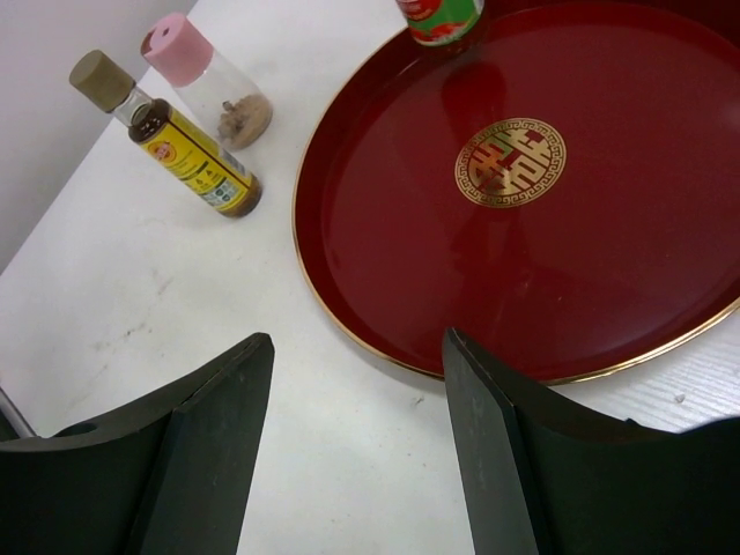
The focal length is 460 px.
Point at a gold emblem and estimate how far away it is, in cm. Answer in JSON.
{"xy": [512, 161], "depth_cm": 29.4}
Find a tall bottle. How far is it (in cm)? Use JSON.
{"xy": [160, 130], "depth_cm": 31.0}
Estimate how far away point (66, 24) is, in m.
0.56
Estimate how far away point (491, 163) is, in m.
0.30
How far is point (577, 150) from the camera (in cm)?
27.7
